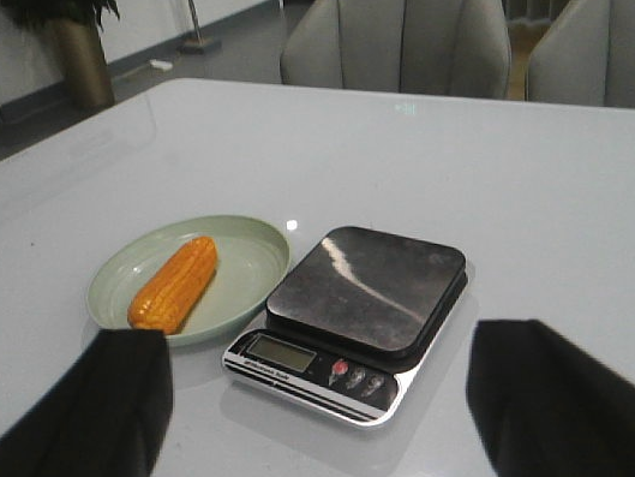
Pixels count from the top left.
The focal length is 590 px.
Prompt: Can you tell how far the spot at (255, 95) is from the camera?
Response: 1082 millimetres.

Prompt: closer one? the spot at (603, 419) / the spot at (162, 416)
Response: The spot at (603, 419).

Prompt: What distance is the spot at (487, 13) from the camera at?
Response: 1085 millimetres.

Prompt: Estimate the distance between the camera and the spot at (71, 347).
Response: 543 millimetres.

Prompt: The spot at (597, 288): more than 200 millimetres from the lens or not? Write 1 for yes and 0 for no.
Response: 1

